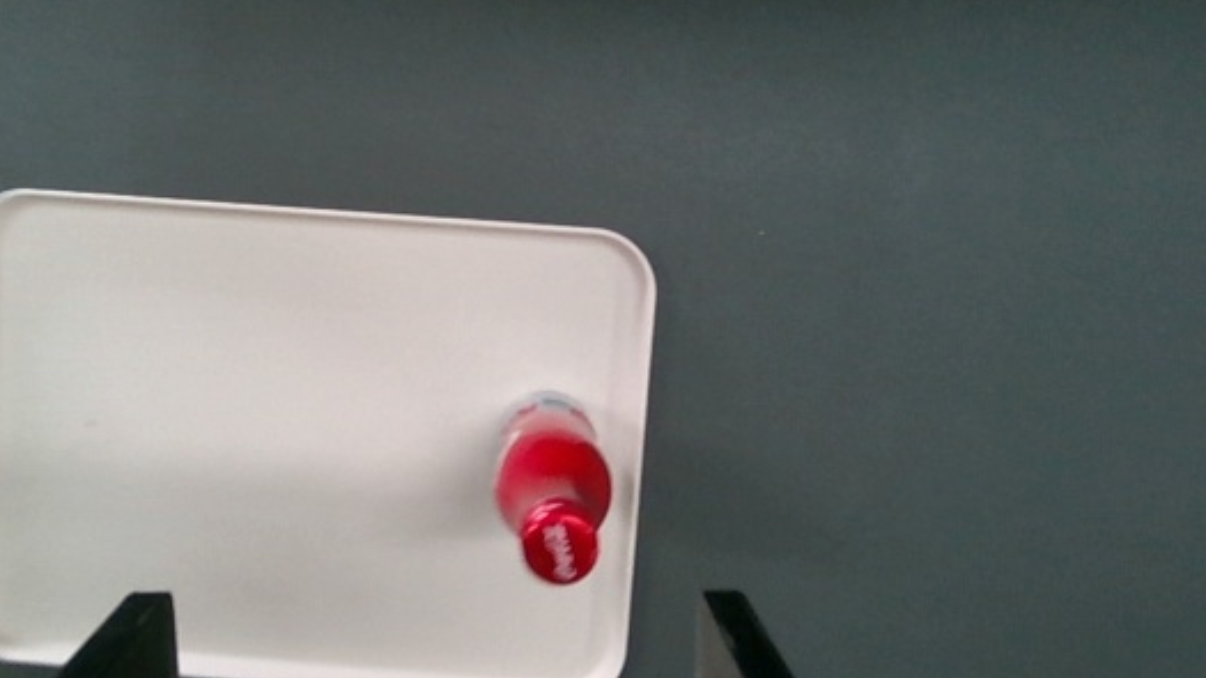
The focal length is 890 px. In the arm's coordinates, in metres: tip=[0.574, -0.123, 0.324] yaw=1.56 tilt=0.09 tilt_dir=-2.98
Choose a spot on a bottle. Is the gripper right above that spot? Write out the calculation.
Bottle: at (552, 486)
Spot straight below the gripper: (480, 375)
Error right in the picture ≈ 0.030 m
Error up in the picture ≈ -0.024 m
Picture right, in the arm's axes = (cos(yaw), sin(yaw)) = (cos(1.56), sin(1.56)) = (0.011, 1.000)
Picture up, in the arm's axes = (-sin(yaw), cos(yaw)) = (-1.000, 0.011)
Move = error right × picture right + error up × picture up = 0.030 × (0.011, 1.000) + (-0.024) × (-1.000, 0.011) = (0.024, 0.030) m
Target = tip + move = (0.574, -0.123) + (0.024, 0.030) = (0.598, -0.093) m
Distance to move = √(0.024² + 0.030²) = 0.038 m
Lined up (within 0.02 m)? 0.038 ≥ 0.02, so no
